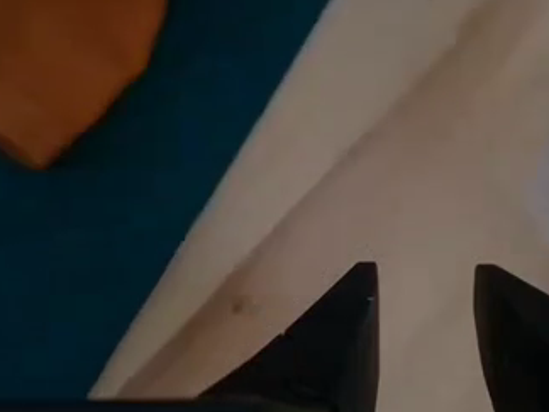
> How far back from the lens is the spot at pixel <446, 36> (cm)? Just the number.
22.0
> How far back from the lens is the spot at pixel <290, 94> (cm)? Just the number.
20.6
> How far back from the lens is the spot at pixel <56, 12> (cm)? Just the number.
18.7
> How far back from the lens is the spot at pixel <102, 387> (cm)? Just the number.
18.4
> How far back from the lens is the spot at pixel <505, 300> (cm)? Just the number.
8.1
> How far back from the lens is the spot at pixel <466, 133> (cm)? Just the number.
21.7
